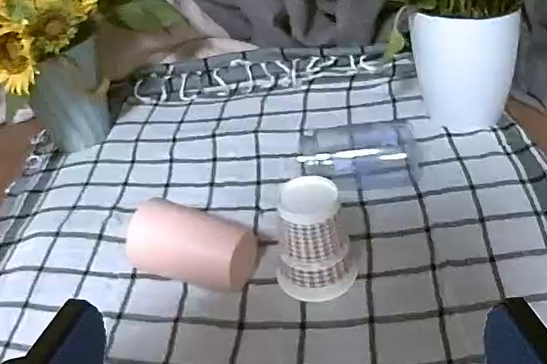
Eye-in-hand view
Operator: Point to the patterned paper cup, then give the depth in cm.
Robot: 314,249, 41.4 centimetres
